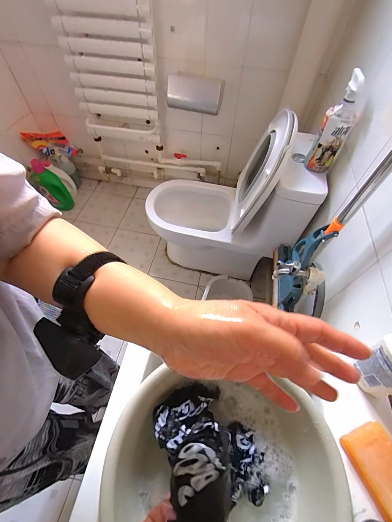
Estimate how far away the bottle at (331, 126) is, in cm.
71.0
